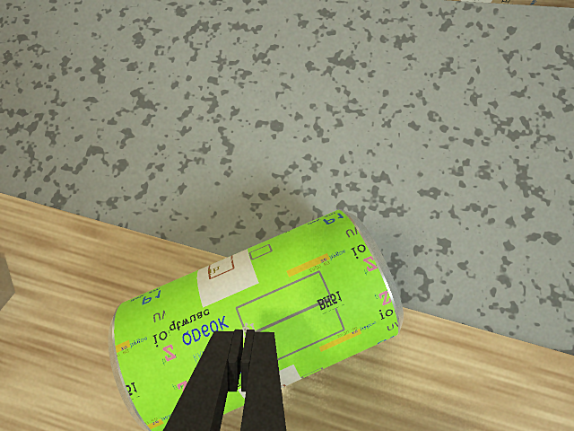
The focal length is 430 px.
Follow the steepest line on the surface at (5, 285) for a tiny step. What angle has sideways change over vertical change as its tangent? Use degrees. 0 degrees
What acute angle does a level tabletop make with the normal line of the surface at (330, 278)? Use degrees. 89 degrees
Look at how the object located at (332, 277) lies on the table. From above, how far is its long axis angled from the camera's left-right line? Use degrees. 23 degrees
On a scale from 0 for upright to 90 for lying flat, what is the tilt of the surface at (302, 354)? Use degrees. 46 degrees
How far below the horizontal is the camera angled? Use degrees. 74 degrees
